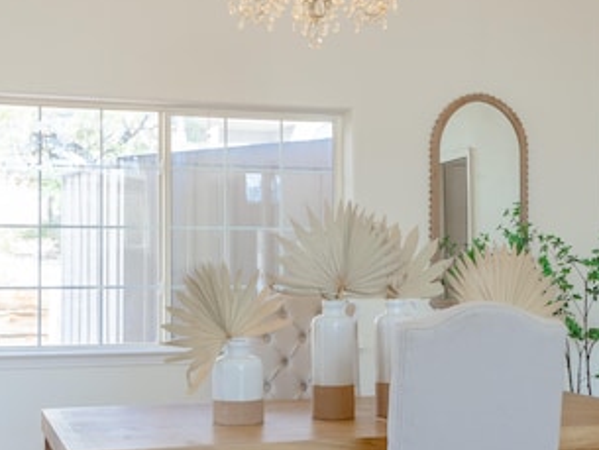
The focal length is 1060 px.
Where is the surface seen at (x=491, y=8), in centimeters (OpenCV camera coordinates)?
(94, -105, 519)

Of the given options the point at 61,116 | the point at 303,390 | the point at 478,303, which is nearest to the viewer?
the point at 478,303

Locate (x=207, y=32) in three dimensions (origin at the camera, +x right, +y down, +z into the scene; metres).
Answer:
(-0.41, -0.86, 4.73)

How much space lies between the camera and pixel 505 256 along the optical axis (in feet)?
9.69

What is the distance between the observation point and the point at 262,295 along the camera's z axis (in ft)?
8.98

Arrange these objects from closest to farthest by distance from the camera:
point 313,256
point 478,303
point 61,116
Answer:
point 478,303, point 313,256, point 61,116

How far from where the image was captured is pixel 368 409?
3.06 metres

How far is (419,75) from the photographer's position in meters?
5.05

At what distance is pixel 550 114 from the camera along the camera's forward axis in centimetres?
529

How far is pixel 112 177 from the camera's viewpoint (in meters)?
4.72

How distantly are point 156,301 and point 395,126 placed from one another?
139 centimetres

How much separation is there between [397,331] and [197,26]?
277 cm

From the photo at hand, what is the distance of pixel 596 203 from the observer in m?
5.36

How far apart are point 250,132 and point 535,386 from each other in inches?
108

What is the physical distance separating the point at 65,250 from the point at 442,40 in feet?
6.67

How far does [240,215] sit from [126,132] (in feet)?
2.08

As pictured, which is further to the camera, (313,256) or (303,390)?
(303,390)

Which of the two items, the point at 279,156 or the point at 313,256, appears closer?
the point at 313,256

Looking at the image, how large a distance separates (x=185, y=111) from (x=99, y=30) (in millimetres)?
520

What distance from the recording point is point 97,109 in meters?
4.69

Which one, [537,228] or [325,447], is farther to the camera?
[537,228]

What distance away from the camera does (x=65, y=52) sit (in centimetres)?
453

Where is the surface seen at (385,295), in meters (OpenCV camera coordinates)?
(0.23, 0.19, 2.88)
